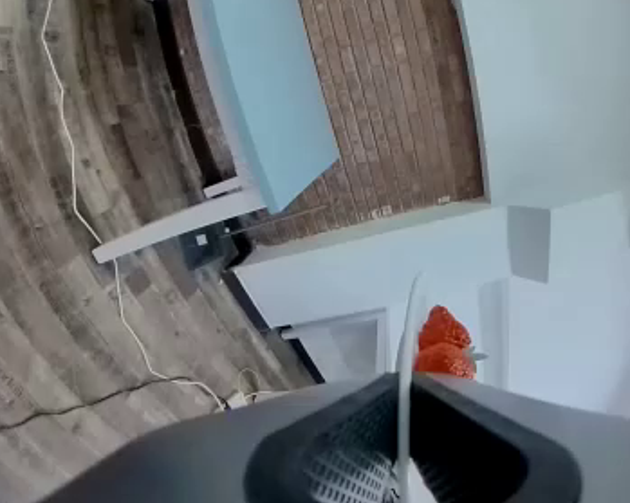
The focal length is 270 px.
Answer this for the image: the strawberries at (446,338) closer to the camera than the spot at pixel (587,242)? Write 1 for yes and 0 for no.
1
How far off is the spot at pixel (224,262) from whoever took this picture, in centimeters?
150.2 centimeters
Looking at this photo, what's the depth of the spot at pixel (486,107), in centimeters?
90.5 centimeters
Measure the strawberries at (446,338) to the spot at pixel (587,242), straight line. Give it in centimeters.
136.3 centimeters
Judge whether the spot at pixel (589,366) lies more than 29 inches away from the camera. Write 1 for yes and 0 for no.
1
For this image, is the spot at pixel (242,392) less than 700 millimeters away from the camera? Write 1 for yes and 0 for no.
0
